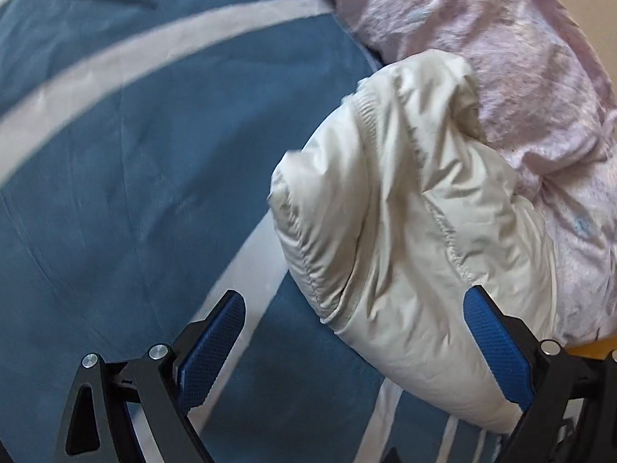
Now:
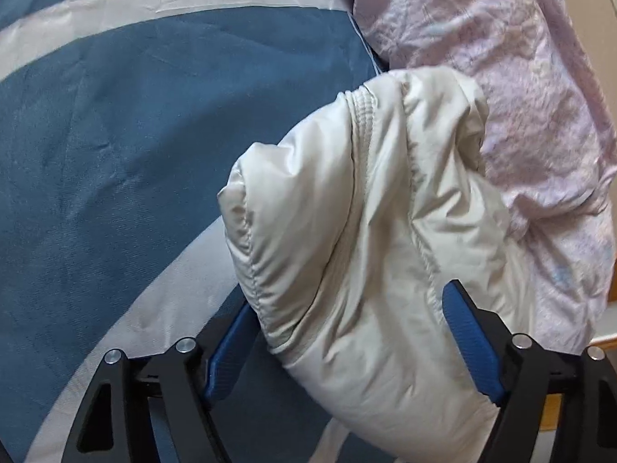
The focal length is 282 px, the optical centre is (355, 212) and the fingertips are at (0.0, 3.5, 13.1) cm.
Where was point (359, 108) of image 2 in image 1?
[362, 109]
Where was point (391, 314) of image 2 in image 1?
[418, 273]
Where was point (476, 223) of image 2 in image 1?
[479, 186]
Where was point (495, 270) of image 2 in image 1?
[505, 223]
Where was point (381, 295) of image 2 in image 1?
[407, 257]
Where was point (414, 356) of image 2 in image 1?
[444, 308]
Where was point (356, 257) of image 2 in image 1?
[381, 228]
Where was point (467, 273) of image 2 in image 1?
[478, 229]
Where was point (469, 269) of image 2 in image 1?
[479, 226]
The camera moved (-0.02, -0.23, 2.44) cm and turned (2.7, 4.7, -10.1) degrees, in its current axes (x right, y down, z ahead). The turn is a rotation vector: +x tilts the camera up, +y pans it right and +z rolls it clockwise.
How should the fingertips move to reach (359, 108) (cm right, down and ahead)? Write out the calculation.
Match in image 1: (362, 109)
Lens distortion: too large to triangulate
Depth by eye ~ 11.1 cm
Right of the camera ~ 0.2 cm
Down from the camera ~ -4.3 cm
Offset = (right, down, depth) - fingertips = (0.2, -4.3, 11.1) - (0.0, 3.5, 13.1) = (0.2, -7.8, -2.0) cm
Between the fingers? no
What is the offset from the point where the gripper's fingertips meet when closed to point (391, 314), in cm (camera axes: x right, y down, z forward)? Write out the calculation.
Match in image 1: (418, 273)
Lens distortion: too large to triangulate
Depth by eye ~ 11.2 cm
Right of the camera ~ 1.5 cm
Down from the camera ~ 4.3 cm
Offset = (right, down, depth) - fingertips = (1.5, 4.3, 11.2) - (0.0, 3.5, 13.1) = (1.5, 0.8, -1.9) cm
Between the fingers? yes
